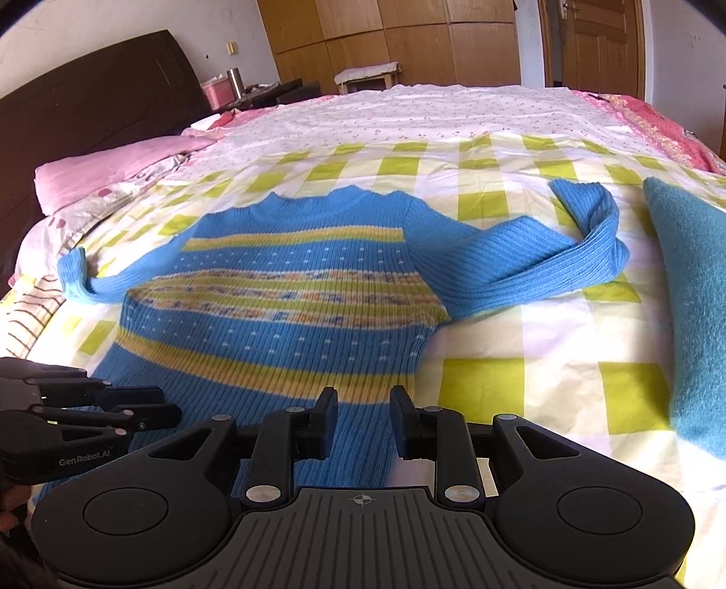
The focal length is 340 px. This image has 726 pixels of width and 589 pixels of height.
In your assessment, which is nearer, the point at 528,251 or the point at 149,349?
the point at 528,251

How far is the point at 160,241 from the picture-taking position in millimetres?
465

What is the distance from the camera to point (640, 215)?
29.5 centimetres

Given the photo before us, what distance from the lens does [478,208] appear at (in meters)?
0.352

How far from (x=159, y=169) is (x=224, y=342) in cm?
93.7

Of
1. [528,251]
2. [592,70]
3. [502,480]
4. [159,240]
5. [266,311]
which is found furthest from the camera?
[592,70]

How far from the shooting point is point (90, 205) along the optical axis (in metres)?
0.669

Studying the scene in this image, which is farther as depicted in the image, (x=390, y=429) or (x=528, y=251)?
(x=528, y=251)

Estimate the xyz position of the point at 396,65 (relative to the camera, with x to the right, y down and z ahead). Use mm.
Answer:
(193, -1479, 1625)

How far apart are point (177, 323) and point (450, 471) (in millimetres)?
319

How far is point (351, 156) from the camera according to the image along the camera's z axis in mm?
523

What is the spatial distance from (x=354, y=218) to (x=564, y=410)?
283 millimetres

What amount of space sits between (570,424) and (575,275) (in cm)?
12.1

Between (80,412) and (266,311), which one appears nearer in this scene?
(80,412)

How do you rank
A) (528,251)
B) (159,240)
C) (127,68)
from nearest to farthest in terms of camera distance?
(528,251) < (159,240) < (127,68)

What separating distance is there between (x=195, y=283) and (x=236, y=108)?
1516mm

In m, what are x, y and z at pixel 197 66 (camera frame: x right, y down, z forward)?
(-0.961, -1.424, 1.386)

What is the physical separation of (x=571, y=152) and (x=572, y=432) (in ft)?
1.498

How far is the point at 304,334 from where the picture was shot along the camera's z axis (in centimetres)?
26.7

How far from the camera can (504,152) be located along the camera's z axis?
1.481 feet

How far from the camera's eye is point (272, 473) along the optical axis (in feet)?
0.206

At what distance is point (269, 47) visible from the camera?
191.2cm

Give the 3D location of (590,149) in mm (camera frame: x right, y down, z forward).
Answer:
(384, -278, 430)
